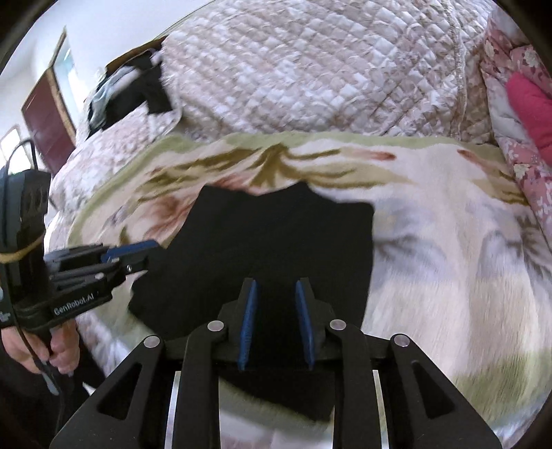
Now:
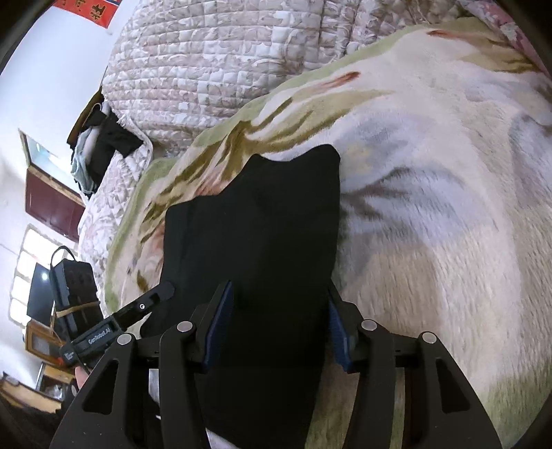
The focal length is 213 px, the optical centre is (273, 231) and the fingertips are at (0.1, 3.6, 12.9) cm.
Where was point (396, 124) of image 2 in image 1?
[414, 208]
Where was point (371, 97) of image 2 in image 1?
[402, 182]
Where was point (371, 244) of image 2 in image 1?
[386, 275]
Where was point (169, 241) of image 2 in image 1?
[195, 217]
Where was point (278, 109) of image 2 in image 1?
[324, 153]
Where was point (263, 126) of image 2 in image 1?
[302, 159]
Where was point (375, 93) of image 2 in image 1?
[405, 180]
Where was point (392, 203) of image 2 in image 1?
[403, 254]
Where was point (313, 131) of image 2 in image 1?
[352, 185]
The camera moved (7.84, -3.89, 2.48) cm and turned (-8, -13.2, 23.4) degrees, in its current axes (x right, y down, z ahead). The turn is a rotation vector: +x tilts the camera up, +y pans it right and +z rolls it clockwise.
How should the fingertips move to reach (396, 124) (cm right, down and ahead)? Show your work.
Same point in image 1: (414, 208)
Lens distortion: too large to triangulate
Estimated depth ≈ 13.0 cm
Right of the camera ≈ 9.6 cm
Down from the camera ≈ -8.4 cm
Offset = (right, down, depth) - fingertips = (9.6, -8.4, 13.0) - (0.1, 3.6, 12.9) = (9.5, -12.0, 0.1) cm
Between the fingers? no
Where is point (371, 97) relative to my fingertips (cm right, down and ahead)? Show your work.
Same point in image 1: (402, 182)
Lens distortion: too large to triangulate
Estimated depth ≈ 15.5 cm
Right of the camera ≈ 9.1 cm
Down from the camera ≈ -12.5 cm
Offset = (right, down, depth) - fingertips = (9.1, -12.5, 15.5) - (0.1, 3.6, 12.9) = (9.0, -16.1, 2.6) cm
Between the fingers? no
